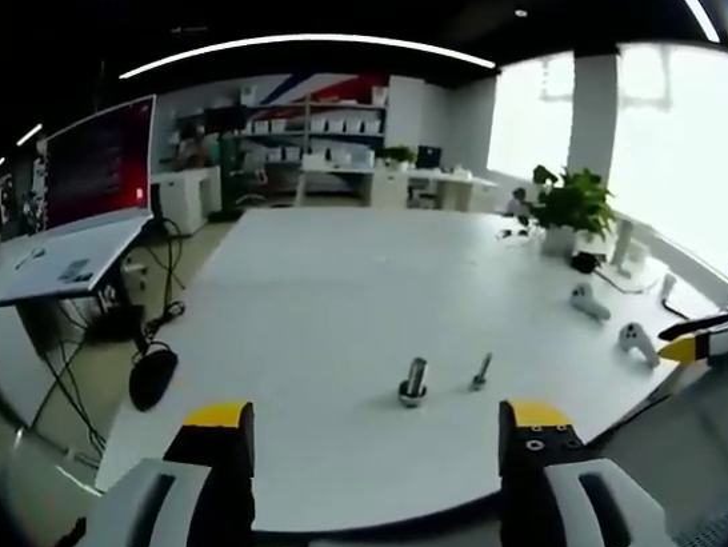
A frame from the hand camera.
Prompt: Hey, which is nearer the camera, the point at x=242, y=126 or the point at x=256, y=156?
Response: the point at x=242, y=126

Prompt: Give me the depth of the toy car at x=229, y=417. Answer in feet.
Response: not in view

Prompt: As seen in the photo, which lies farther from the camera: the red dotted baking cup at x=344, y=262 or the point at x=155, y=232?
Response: can't see any red dotted baking cup

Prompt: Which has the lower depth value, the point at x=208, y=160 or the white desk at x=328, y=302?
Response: the white desk at x=328, y=302

